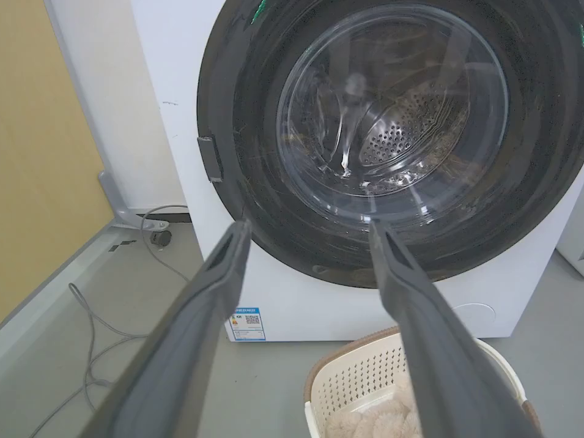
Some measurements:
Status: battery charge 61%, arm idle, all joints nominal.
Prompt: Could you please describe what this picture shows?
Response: A front-loading washing machine with a closed round door stands on a grey floor, with a basket of light-coloured fabric in front of it and two gripper fingers in the foreground.

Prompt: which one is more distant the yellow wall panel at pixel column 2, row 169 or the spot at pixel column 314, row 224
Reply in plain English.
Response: The yellow wall panel at pixel column 2, row 169 is deeper.

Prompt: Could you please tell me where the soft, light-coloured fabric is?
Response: It is in the basket.

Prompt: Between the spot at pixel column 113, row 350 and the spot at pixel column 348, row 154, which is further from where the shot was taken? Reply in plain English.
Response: The spot at pixel column 113, row 350 is the more distant one.

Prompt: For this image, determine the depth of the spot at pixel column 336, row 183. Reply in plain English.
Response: About 0.479 meters from the camera.

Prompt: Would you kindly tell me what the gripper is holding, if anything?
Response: Nothing, it appears empty.

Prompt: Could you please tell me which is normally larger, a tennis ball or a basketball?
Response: A basketball is normally larger than a tennis ball.

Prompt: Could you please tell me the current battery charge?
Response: 61%

